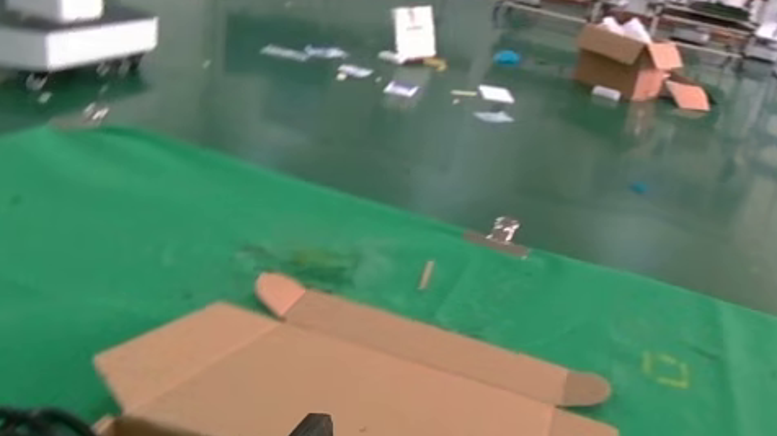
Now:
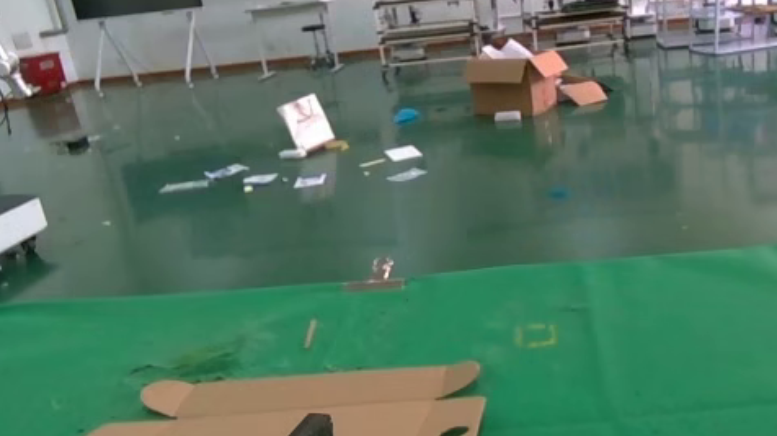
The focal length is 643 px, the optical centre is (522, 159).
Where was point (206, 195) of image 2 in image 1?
[298, 68]
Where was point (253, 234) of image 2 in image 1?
[333, 122]
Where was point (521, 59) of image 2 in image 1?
[639, 42]
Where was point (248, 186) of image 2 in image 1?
[342, 74]
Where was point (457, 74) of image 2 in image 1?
[566, 33]
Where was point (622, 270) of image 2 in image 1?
[762, 326]
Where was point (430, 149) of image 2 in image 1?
[520, 98]
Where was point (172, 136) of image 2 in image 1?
[283, 1]
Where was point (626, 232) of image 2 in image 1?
[689, 251]
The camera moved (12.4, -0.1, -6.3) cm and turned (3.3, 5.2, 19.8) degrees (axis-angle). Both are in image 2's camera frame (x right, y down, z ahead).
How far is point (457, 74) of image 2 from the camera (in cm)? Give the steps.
In image 1: (566, 33)
Lens distortion: small
With the camera's turn undone = (566, 33) rotated by (-3.3, -5.2, -19.8) degrees = (470, 73)
Parallax in x = 470 - 457 = 13 px
Pixels from centre = 470 - 522 = -52 px
Depth = (focal length * move right - pixels from centre * move ahead) / parallax = (643 * 12.4 - (-52) * (-6.3)) / 13 = (7973.2 - 327.6) / 13 = 7645.6 / 13 = 588.1 cm
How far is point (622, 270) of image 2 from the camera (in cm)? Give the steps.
In image 1: (762, 326)
Lens distortion: small
With the camera's turn undone = (762, 326) rotated by (-3.3, -5.2, -19.8) degrees = (748, 279)
Parallax in x = 748 - 622 = 126 px
Pixels from centre = 748 - 522 = 226 px
Depth = (focal length * move right - pixels from centre * move ahead) / parallax = (643 * 12.4 - 226 * (-6.3)) / 126 = (7973.2 - (-1423.8)) / 126 = 9397 / 126 = 74.6 cm
